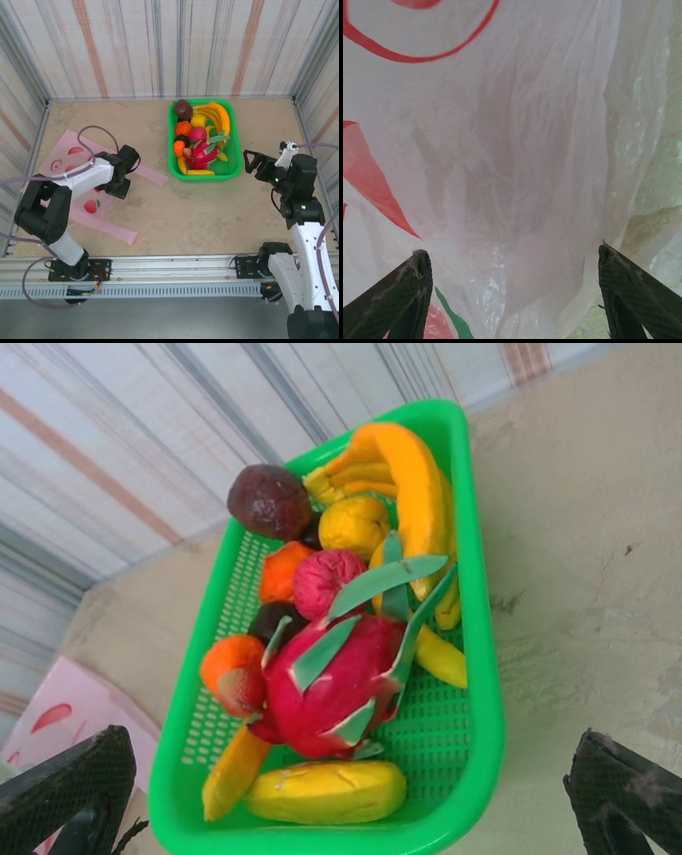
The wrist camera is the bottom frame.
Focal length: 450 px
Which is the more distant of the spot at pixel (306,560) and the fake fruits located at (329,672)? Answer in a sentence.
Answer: Between the spot at pixel (306,560) and the fake fruits located at (329,672), the object deeper in the scene is the spot at pixel (306,560).
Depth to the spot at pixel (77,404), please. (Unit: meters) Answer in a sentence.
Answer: From the viewpoint of this photo, the spot at pixel (77,404) is 0.616 m away.
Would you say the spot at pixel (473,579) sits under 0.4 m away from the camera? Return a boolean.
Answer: true
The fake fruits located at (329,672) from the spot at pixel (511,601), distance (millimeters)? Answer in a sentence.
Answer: From the fake fruits located at (329,672) to the spot at pixel (511,601) it is 165 mm.
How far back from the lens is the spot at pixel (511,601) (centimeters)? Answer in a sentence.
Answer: The distance from the camera to the spot at pixel (511,601) is 36.3 cm.
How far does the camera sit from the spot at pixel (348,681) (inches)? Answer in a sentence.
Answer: The distance from the camera to the spot at pixel (348,681) is 11.8 in.
